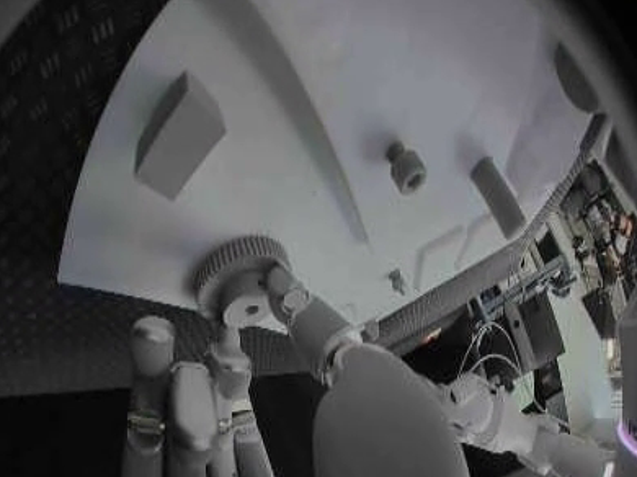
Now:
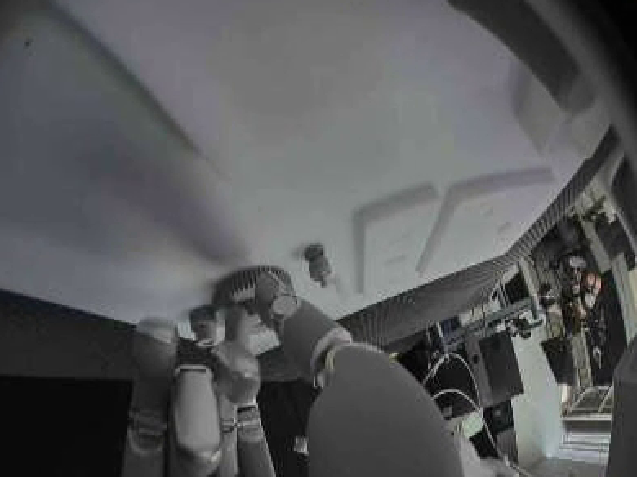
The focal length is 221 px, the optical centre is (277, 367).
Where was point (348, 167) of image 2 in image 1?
[417, 236]
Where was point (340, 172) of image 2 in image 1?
[413, 239]
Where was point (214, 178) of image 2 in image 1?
[359, 254]
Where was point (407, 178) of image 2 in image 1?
[446, 230]
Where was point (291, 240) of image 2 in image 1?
[383, 273]
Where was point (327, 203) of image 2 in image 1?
[404, 252]
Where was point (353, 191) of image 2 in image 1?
[418, 244]
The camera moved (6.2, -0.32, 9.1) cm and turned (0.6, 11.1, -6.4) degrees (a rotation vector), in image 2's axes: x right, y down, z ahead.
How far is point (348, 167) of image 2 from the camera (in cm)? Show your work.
Same point in image 1: (417, 236)
Lens distortion: too large to triangulate
Depth ≈ 7.8 cm
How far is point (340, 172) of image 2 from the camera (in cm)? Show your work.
Same point in image 1: (413, 239)
Lens distortion: too large to triangulate
Depth ≈ 8.0 cm
